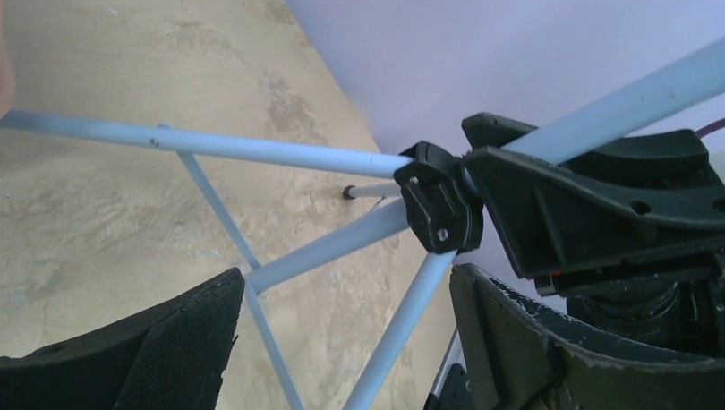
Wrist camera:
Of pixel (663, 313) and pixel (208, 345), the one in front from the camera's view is pixel (208, 345).
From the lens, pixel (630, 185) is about 0.199 meters away.
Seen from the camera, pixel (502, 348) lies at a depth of 0.095 meters.
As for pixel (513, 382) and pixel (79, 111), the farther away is pixel (79, 111).
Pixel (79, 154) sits 0.310 meters from the camera.
